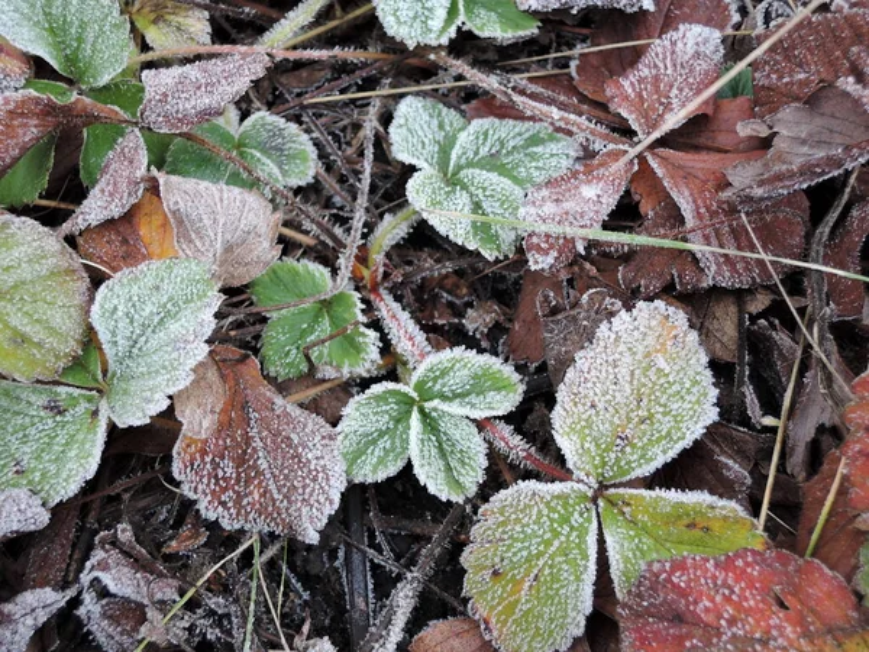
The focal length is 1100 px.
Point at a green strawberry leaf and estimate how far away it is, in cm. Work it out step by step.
Pixel: (635, 396)
Edges: (581, 475), (687, 319)
Span in pixels = sqrt((687 - 581)**2 + (475 - 319)**2) = 189 px
Physical span ~ 5.0 cm
Distance from the camera = focal length * physical span / span in pixels = 1100 * 5.0 / 189 = 29.1 cm
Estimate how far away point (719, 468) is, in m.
0.298
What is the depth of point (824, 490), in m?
0.284
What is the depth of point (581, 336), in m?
0.309
